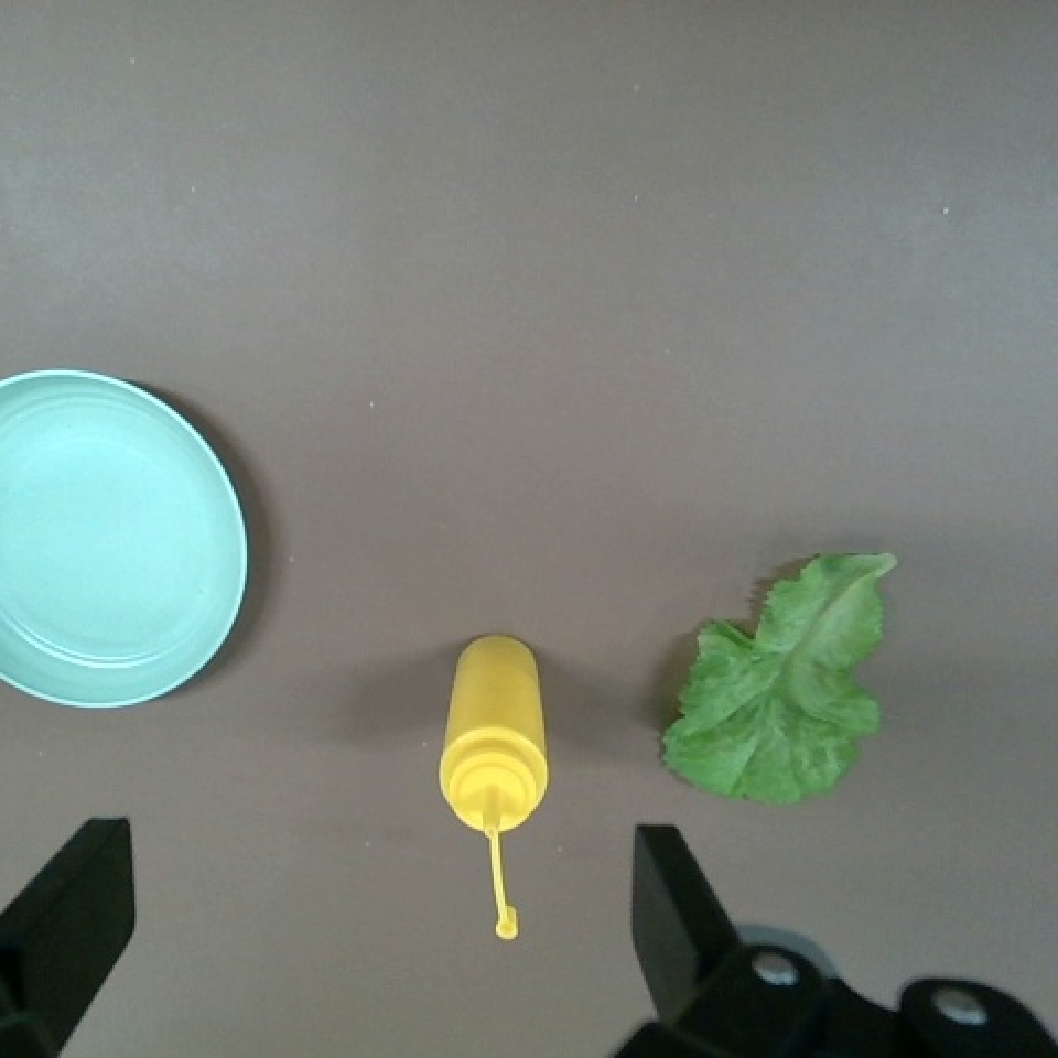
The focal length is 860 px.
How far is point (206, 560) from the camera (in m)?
0.500
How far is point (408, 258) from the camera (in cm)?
46.1
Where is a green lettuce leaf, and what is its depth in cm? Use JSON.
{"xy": [776, 715], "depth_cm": 48.9}
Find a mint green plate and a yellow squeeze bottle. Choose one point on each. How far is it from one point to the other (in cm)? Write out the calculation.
Mint green plate: pixel (76, 516), depth ≈ 50.2 cm
Yellow squeeze bottle: pixel (492, 759), depth ≈ 31.6 cm
Gap in the image plane ≈ 25.3 cm
Depth gap = 50.2 - 31.6 = 18.6 cm
Straight-line distance = sqrt(gap in the image plane^2 + depth gap^2) = sqrt(25.3^2 + 18.6^2) = 31.4 cm
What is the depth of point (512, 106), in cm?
44.1
